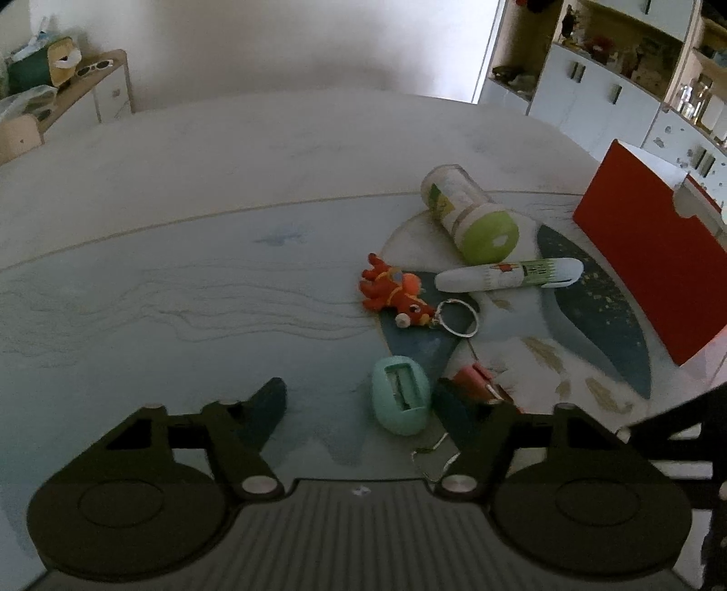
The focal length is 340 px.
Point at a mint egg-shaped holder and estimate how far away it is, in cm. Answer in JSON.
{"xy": [400, 396], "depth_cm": 15.2}
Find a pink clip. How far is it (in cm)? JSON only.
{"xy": [477, 380], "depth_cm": 15.5}
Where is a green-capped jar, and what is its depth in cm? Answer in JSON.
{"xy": [468, 214], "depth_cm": 22.0}
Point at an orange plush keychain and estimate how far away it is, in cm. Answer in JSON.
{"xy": [395, 291], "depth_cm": 19.7}
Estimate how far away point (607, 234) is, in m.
0.276
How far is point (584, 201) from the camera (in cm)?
29.6
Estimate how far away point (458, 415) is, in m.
0.118
